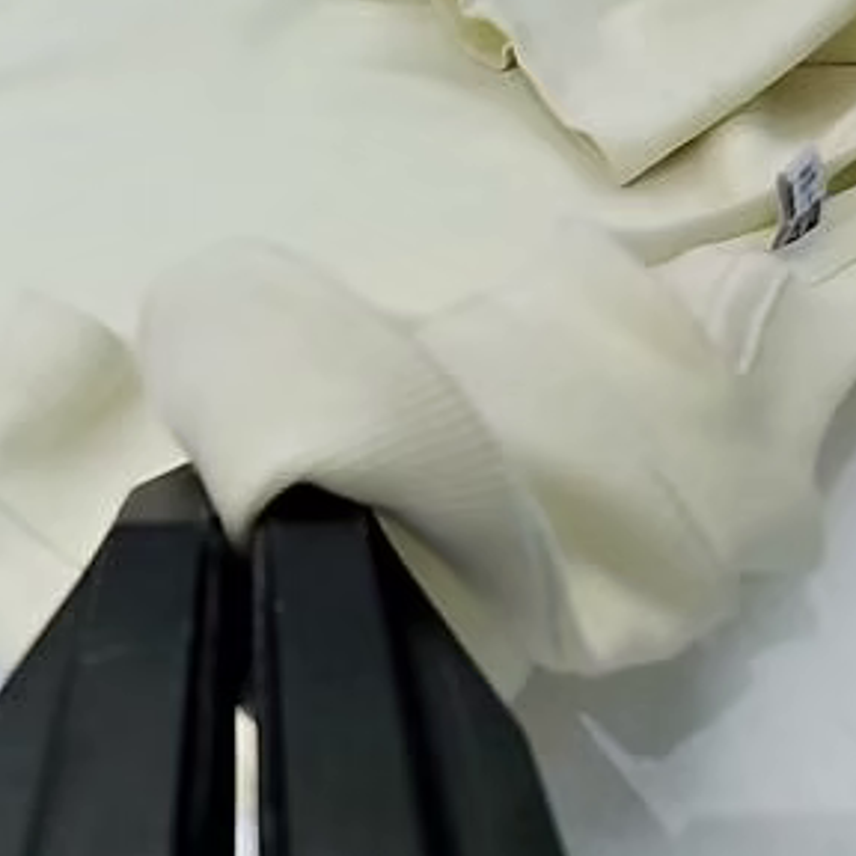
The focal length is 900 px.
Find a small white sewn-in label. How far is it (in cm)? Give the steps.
Location: (803, 182)
Edges: (797, 238), (805, 149)
Span in the image = sqrt((805 - 797)**2 + (238 - 149)**2) = 89 px
Physical span ~ 1.9 cm
Depth = focal length * physical span / span in the image = 900 * 1.9 / 89 = 19.2 cm
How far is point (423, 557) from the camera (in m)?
0.085
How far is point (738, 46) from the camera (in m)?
0.216
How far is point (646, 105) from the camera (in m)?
0.221
